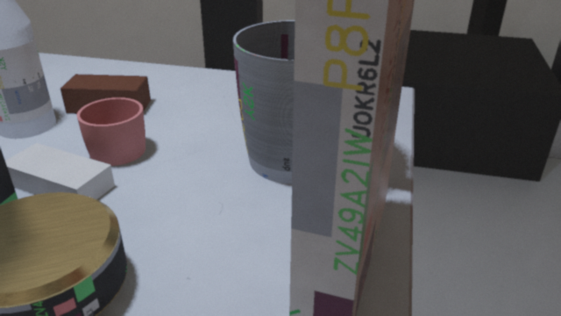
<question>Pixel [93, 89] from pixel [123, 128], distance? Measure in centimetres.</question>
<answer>9.6</answer>
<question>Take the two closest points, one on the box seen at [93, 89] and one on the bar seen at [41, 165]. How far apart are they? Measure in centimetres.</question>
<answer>8.1</answer>
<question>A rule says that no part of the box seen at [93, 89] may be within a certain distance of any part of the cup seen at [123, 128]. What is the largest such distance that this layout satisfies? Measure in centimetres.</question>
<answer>3.7</answer>
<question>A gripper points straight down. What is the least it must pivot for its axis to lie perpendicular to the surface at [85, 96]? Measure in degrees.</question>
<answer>90</answer>
